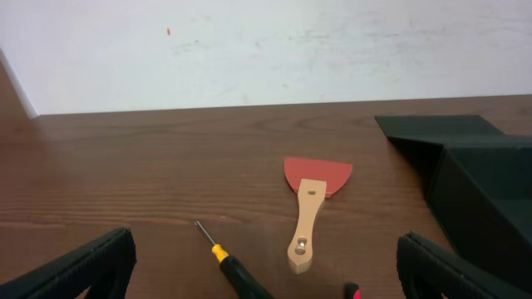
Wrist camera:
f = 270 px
Input: Is the tool tip left of the orange-bladed scraper at x=317, y=177?
Output: Yep
Input: I need to line up with the screwdriver at x=252, y=286. How far sideways?
Output: Close to 13 millimetres to the left.
Input: How far does the hand need to go straight ahead to be even with the screwdriver at x=252, y=286?
Output: 90 millimetres in the pointing direction.
Input: how far do I still have to push forward to be even with the orange-bladed scraper at x=317, y=177
Output: About 240 millimetres along the axis.
Input: up or down, tool frame, gripper line to the screwdriver at x=252, y=286, how far
Output: 141 millimetres down.
